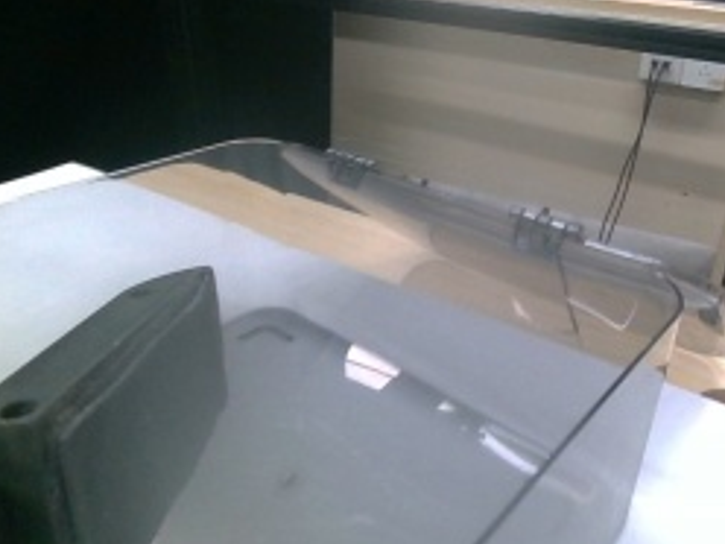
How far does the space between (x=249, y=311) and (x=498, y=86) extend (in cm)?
123.2

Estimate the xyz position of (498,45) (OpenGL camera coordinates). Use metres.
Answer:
(0.311, 0.519, -1.405)

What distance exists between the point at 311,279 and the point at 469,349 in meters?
0.106

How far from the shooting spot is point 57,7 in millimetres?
1246

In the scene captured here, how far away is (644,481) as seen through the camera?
0.803ft

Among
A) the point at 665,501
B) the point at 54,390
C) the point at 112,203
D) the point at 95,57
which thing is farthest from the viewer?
the point at 95,57

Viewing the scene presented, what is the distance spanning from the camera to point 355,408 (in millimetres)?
295

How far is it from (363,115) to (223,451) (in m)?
1.537

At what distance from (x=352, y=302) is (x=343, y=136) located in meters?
1.495

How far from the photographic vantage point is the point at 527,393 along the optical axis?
11.53 inches

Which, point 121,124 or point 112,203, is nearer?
point 112,203

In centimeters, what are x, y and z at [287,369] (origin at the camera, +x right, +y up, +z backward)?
(-3.5, -4.7, -32.1)

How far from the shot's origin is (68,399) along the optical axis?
0.066 meters

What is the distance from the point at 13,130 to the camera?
1.221 meters

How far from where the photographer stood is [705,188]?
1263mm

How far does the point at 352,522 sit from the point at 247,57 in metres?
1.330

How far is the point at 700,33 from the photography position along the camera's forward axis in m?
0.843

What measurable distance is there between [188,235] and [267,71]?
45.31 inches

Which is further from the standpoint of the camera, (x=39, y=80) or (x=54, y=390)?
(x=39, y=80)

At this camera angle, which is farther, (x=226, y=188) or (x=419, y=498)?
(x=226, y=188)

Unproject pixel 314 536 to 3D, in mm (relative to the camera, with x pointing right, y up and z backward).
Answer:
(-16, -95, -238)

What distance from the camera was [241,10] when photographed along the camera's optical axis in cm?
137.0

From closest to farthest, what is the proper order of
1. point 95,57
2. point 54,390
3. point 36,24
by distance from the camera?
point 54,390, point 36,24, point 95,57
